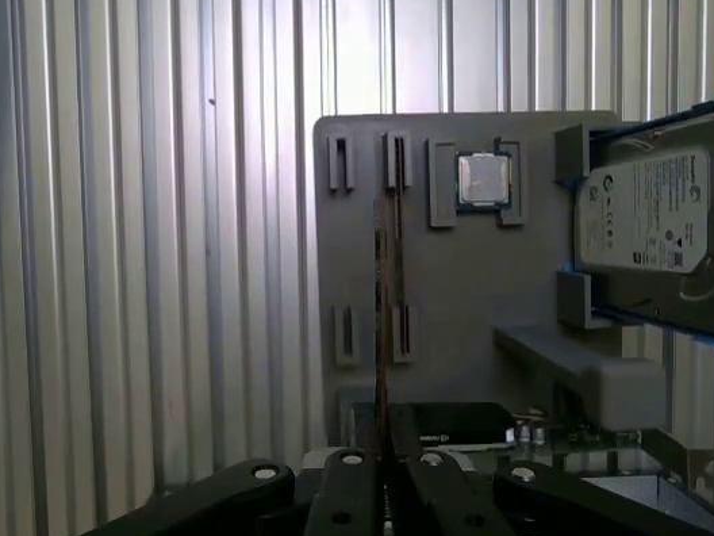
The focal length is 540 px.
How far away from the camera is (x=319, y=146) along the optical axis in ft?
1.130

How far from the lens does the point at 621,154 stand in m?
0.300

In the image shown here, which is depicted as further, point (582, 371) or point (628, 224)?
point (628, 224)

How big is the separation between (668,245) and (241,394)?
0.266 metres

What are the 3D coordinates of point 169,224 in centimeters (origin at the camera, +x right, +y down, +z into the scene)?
(-12.3, -2.9, 34.6)

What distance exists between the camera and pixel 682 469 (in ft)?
0.844

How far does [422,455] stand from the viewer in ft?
0.392

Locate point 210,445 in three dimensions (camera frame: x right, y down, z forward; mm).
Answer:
(-99, 119, 358)

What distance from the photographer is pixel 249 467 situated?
107 mm

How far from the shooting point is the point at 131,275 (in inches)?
13.62

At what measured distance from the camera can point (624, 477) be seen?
378 millimetres

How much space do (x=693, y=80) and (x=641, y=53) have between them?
4.2 centimetres

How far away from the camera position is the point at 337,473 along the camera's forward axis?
108 millimetres

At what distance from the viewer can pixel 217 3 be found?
340 millimetres

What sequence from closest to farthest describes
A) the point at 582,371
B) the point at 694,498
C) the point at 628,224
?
the point at 582,371, the point at 628,224, the point at 694,498

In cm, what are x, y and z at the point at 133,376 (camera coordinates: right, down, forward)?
(-14.9, 7.2, 35.1)

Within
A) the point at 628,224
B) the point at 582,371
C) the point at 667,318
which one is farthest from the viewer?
the point at 628,224

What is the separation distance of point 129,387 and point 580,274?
0.986 feet

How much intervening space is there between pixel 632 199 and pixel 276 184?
0.211 metres

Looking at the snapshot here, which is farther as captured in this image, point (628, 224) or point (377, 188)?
point (377, 188)

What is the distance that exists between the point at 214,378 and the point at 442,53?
0.867 ft

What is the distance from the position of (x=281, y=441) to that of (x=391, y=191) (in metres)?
0.182
